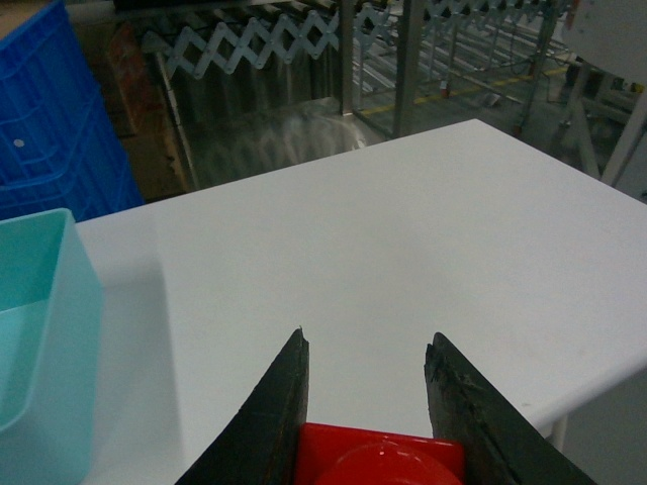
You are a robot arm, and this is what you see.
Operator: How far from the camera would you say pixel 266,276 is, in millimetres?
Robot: 468 mm or so.
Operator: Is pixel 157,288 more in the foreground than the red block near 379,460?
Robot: No
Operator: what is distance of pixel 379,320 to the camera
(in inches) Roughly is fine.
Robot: Approximately 16 in.
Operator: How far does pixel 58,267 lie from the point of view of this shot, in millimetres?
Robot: I'd say 325 mm.
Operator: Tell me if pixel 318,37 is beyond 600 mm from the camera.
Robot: Yes
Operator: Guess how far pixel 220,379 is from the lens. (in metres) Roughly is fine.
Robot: Estimated at 0.37 m.
